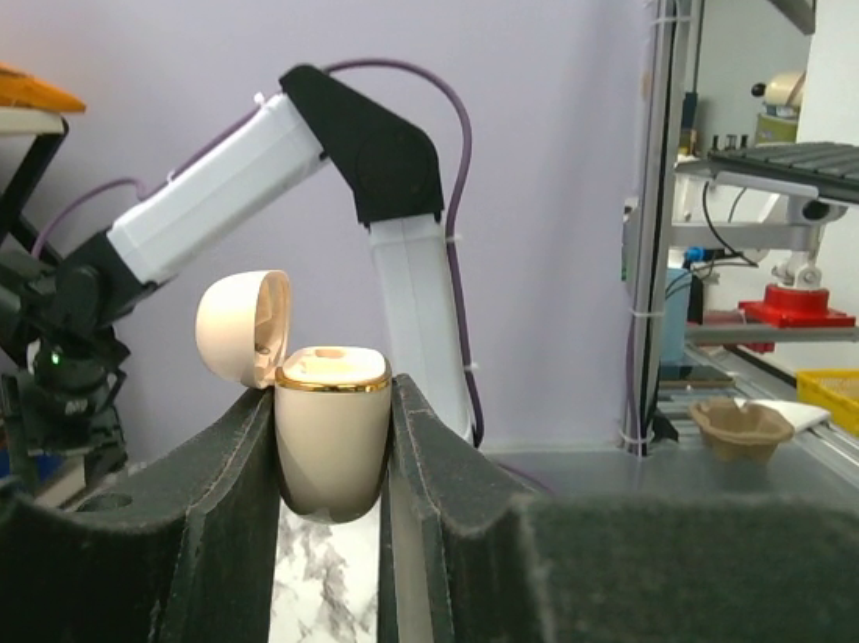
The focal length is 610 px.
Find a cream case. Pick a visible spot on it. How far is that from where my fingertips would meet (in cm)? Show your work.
Where the fingertips would meet: at (337, 390), depth ≈ 14.9 cm
Cream case: at (333, 390), depth ≈ 11.9 cm
Ahead = object depth - fingertip depth = 11.9 - 14.9 = -3.0 cm
Right of the fingertips ≈ 0.1 cm
Down from the fingertips ≈ -0.4 cm
Straight-line distance = sqrt(ahead^2 + right^2 + down^2) = sqrt((-3.0)^2 + 0.1^2 + (-0.4)^2) = 3.0 cm
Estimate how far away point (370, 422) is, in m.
0.122
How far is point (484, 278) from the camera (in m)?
0.772
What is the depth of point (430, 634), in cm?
6.2
